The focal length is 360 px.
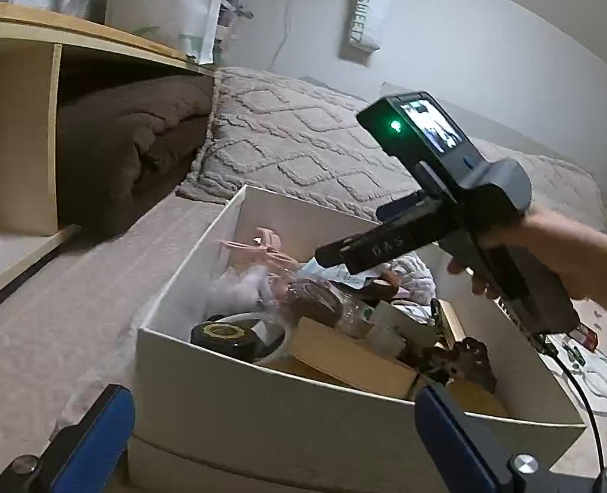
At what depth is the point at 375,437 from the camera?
143 millimetres

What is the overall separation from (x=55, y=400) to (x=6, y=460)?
6.6 cm

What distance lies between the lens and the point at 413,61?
1226 mm

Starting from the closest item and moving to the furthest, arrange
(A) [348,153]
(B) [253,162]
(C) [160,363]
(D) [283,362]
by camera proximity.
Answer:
(C) [160,363] → (D) [283,362] → (B) [253,162] → (A) [348,153]

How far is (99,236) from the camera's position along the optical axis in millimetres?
460

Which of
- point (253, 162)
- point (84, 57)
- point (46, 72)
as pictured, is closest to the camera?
point (46, 72)

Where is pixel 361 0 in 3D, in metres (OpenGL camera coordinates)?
(0.217, 0.862, -1.050)

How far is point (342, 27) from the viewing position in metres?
1.180

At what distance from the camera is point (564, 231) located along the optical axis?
18.1cm

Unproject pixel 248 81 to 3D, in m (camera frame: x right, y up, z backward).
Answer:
(-0.125, 0.406, -0.816)

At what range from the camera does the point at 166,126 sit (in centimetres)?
52.9

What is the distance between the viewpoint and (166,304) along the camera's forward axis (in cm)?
16.3

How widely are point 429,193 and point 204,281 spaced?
0.565 ft

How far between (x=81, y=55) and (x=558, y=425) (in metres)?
0.666

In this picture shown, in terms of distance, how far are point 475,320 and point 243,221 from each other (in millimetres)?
278

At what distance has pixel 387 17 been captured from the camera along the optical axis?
115.9 cm

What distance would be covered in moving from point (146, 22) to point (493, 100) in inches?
50.56

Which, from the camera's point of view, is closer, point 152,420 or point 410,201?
point 152,420

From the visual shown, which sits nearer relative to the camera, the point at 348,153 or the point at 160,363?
the point at 160,363

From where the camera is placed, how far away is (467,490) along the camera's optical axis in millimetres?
70

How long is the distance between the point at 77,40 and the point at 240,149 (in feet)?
1.495

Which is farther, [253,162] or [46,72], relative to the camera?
[253,162]

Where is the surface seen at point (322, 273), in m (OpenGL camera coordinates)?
(0.019, -0.027, -0.365)
